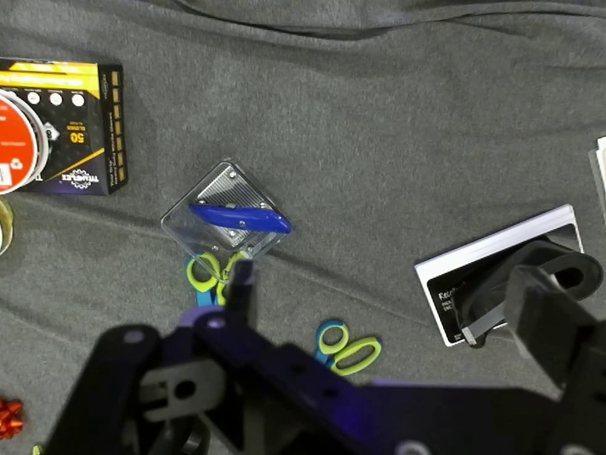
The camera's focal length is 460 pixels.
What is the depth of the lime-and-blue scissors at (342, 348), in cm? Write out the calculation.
Physical size ≈ 8.3 cm
Edges: (316, 336), (372, 362)
Size in pixels = sqrt((372 - 316)^2 + (362 - 336)^2) = 62 px
Depth = focal length * physical size / size in pixels = 460 * 8.3 / 62 = 61.6 cm
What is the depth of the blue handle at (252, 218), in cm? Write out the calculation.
Physical size ≈ 11.2 cm
Edges: (193, 212), (289, 223)
Size in pixels = sqrt((289 - 193)^2 + (223 - 212)^2) = 97 px
Depth = focal length * physical size / size in pixels = 460 * 11.2 / 97 = 53.1 cm
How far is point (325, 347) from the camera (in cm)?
60.4
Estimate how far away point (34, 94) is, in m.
0.447
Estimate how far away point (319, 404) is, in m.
0.081
